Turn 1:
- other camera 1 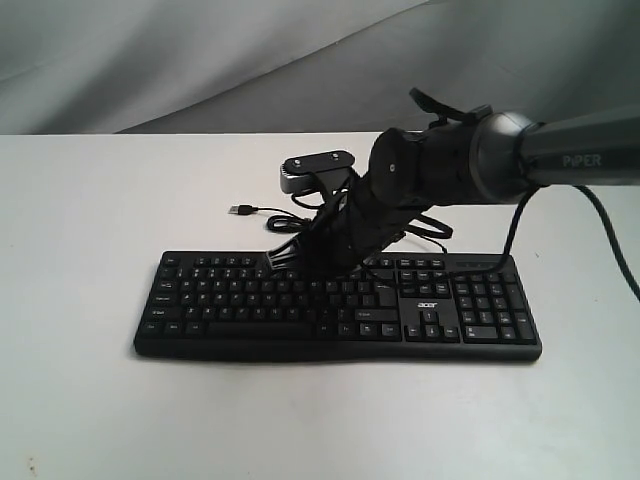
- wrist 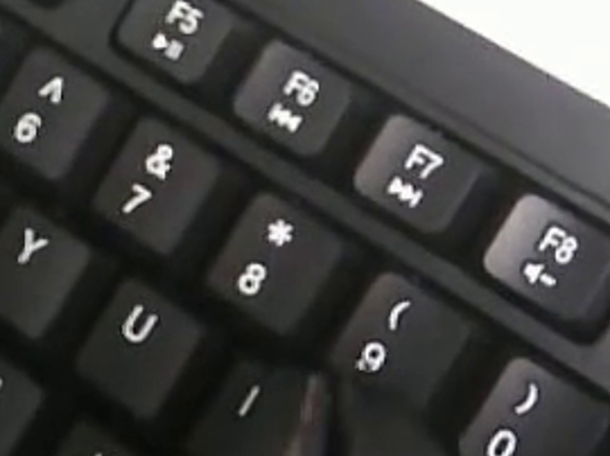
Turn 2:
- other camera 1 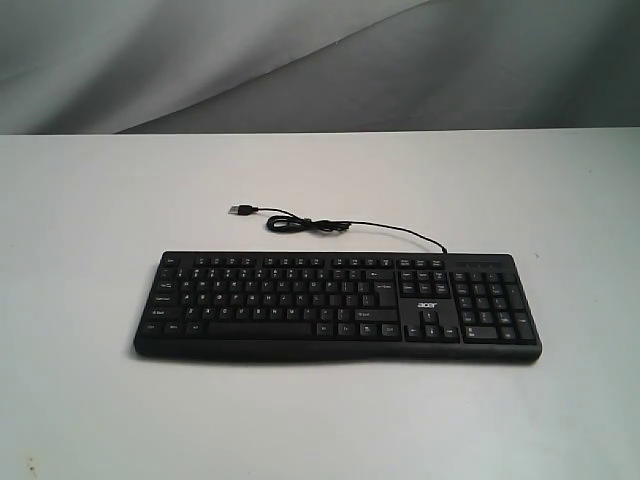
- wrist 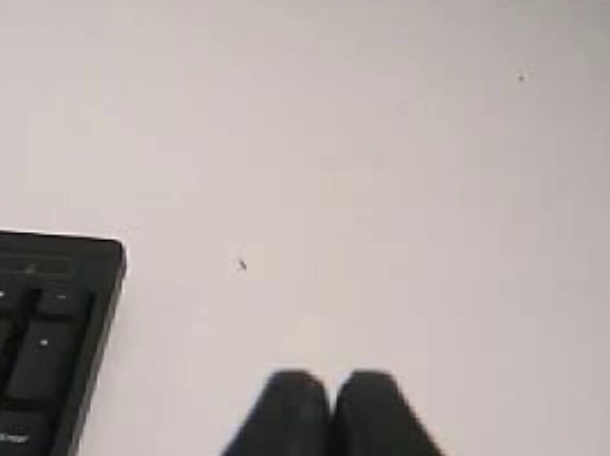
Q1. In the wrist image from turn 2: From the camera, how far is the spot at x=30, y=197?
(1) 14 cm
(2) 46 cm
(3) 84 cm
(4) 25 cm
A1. 2

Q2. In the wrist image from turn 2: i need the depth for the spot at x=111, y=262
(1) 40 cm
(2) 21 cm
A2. 1

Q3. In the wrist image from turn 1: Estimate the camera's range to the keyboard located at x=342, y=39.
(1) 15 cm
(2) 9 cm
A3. 1

